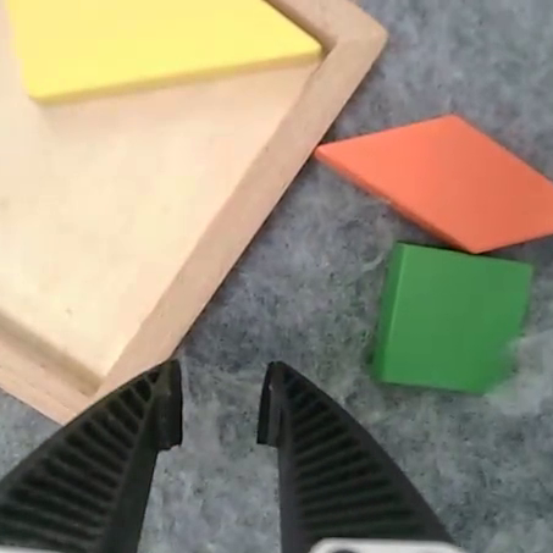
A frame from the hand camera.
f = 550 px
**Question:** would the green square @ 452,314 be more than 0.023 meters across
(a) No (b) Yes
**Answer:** (b) Yes

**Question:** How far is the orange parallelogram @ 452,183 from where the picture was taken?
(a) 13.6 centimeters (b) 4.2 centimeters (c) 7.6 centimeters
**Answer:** (a) 13.6 centimeters

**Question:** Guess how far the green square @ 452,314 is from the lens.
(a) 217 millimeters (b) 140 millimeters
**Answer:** (b) 140 millimeters

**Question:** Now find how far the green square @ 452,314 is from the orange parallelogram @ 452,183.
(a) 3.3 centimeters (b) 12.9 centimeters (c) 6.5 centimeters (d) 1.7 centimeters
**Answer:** (a) 3.3 centimeters

